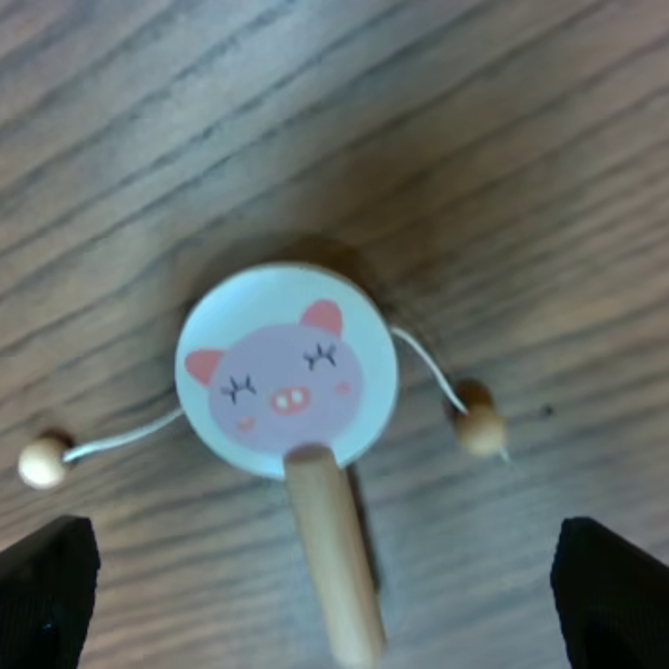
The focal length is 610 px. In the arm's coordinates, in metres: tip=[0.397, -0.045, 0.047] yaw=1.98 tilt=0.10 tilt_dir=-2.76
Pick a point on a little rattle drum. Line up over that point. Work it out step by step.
Little rattle drum: pixel (287, 374)
Spot straight below the gripper: (316, 420)
Offset right in the image ≈ -0.007 m
Offset up in the image ≈ 0.012 m
Image right, in the arm's axes = (cos(yaw), sin(yaw)) = (cos(1.98), sin(1.98)) = (-0.398, 0.917)
Image up, in the arm's axes = (-sin(yaw), cos(yaw)) = (-0.917, -0.398)
Move = offset right · image right + offset up · image up = -0.007 · (-0.398, 0.917) + 0.012 · (-0.917, -0.398) = (-0.008, -0.011) m
Goal = tip + move = (0.397, -0.045) + (-0.008, -0.011) = (0.389, -0.056) m
Distance to move = √((-0.008)² + (-0.011)²) = 0.014 m
Lined up to begin with (within 0.02 m)? 0.014 < 0.02, so yes
